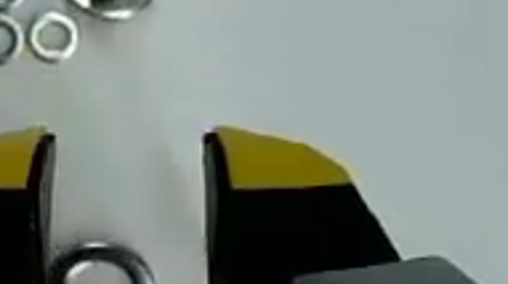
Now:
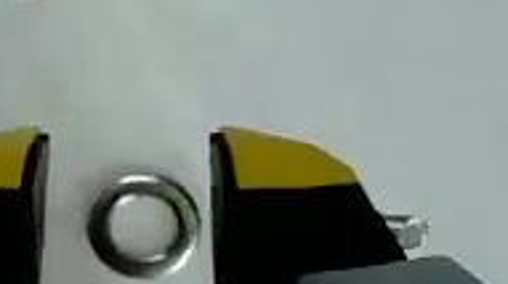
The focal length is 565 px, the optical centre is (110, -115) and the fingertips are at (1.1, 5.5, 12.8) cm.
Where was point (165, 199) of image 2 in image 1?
[121, 266]
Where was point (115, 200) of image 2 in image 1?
[73, 264]
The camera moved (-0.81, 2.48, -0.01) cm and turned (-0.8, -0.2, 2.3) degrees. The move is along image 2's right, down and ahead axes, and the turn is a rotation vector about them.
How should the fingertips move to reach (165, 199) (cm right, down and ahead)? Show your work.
In image 1: (121, 266)
Lens distortion: too large to triangulate
Depth by eye: about 15.9 cm
Right of the camera: about 1.7 cm
Down from the camera: about 10.1 cm
From the fingertips = (right, down, depth) - fingertips = (1.7, 10.1, 15.9) - (1.1, 5.5, 12.8) = (0.6, 4.6, 3.1) cm
Between the fingers? no
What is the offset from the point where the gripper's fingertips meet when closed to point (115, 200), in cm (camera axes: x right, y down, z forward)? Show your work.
In image 1: (73, 264)
Lens distortion: too large to triangulate
Depth by eye: about 15.8 cm
Right of the camera: about 0.2 cm
Down from the camera: about 10.0 cm
From the fingertips = (right, down, depth) - fingertips = (0.2, 10.0, 15.8) - (1.1, 5.5, 12.8) = (-0.9, 4.5, 3.0) cm
Between the fingers? no
